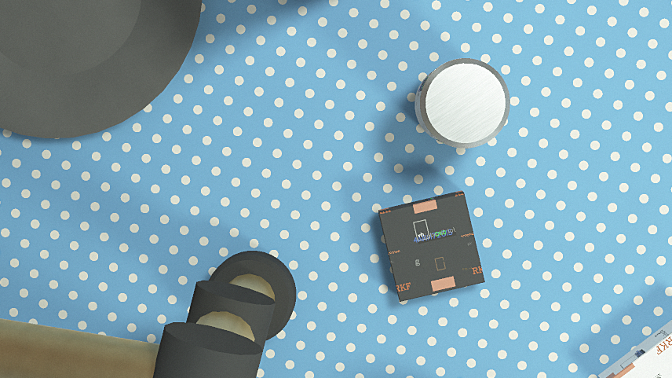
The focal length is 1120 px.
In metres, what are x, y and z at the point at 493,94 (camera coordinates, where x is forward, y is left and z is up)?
(0.815, -0.115, 0.069)

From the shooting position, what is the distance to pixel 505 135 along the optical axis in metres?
0.94

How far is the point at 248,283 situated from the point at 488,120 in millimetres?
226

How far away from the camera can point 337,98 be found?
941 millimetres

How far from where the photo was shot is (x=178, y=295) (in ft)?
3.14

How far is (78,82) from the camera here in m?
0.94

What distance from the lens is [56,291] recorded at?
3.154ft

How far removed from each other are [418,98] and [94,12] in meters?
0.29

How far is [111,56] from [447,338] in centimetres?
37.0

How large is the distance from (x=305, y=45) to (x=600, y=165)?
266 millimetres

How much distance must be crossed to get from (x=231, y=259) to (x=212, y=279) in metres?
0.02

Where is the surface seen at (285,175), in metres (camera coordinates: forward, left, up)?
(0.947, 0.043, 0.011)

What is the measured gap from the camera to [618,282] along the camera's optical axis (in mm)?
943

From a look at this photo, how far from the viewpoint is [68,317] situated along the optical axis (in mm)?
962

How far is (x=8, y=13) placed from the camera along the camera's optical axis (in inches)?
37.11

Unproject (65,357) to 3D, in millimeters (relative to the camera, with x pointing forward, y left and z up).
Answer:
(659, 159, -99)

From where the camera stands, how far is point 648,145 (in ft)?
3.06

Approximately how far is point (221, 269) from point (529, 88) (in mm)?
297
